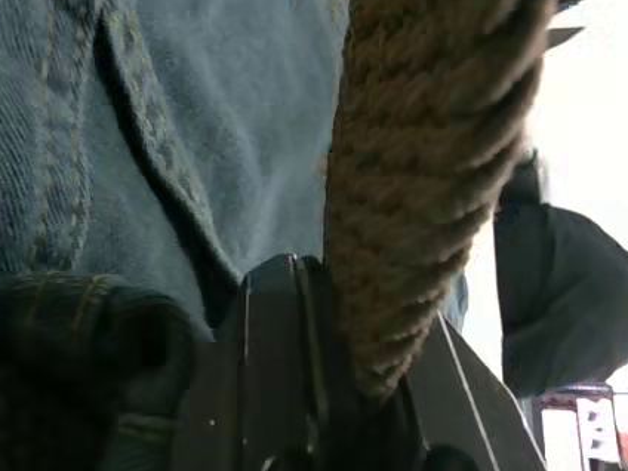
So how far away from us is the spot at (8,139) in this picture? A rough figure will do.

About 10 centimetres.

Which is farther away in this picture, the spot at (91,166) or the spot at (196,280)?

The spot at (196,280).

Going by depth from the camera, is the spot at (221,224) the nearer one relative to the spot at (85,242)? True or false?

False.

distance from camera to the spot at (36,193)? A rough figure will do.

About 10 centimetres.

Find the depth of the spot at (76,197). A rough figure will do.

About 11 centimetres.

